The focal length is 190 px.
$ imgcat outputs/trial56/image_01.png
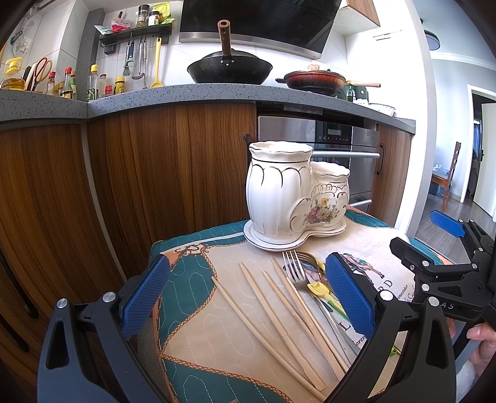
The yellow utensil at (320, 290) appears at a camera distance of 20.1 centimeters.
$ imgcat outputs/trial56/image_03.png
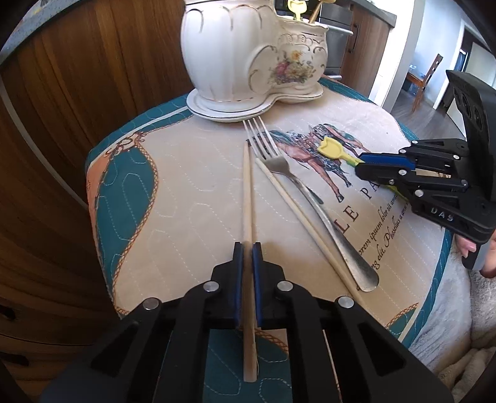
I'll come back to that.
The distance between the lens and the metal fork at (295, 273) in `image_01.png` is 23.7 centimeters.
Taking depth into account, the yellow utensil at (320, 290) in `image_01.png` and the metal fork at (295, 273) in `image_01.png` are 4.4 centimeters apart.
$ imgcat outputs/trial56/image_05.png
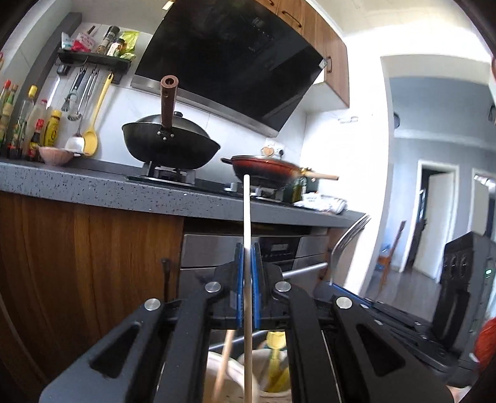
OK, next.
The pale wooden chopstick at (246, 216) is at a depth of 14.6 centimeters.
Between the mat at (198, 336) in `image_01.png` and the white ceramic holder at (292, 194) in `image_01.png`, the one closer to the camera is the mat.
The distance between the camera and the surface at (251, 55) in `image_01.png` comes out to 59.1 centimeters.
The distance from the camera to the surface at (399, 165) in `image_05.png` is 275.8 centimeters.
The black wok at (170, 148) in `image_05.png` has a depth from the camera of 49.9 centimeters.
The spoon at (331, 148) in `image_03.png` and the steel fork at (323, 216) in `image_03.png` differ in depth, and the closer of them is the steel fork.
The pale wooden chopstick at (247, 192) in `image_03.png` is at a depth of 15.4 centimeters.
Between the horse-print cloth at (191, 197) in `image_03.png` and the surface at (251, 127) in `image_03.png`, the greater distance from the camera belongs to the surface at (251, 127) in `image_03.png`.
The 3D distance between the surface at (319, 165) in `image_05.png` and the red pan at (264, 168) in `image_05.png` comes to 70.6 centimeters.
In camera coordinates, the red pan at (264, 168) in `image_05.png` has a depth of 75.6 centimeters.
